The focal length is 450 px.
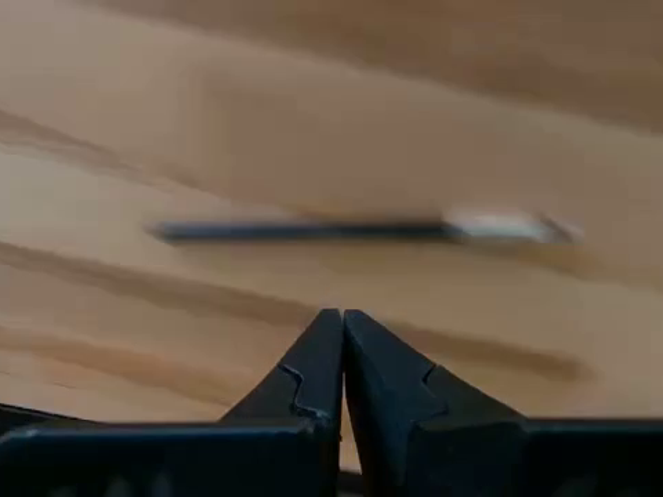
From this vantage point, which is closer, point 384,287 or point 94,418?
point 384,287

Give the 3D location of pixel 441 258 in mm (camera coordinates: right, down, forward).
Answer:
(40, 4, 169)

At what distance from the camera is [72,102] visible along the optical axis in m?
0.14

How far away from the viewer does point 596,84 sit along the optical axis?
0.451ft

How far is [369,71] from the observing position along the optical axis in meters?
0.14

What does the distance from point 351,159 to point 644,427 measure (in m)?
0.12

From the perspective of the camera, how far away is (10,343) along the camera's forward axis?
0.654ft

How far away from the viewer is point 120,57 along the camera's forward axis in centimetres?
13.7

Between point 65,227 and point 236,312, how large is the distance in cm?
7.4

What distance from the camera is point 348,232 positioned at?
16.5 centimetres

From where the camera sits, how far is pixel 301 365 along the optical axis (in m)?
0.07

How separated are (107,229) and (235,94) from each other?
0.243 ft

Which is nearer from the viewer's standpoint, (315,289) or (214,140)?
(214,140)

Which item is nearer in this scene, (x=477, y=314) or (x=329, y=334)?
(x=329, y=334)

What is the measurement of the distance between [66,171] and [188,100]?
55 mm

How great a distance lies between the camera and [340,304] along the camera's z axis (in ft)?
0.59

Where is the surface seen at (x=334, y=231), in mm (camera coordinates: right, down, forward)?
(1, -6, 164)

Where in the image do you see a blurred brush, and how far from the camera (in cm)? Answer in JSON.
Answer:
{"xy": [366, 227], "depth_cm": 16.3}
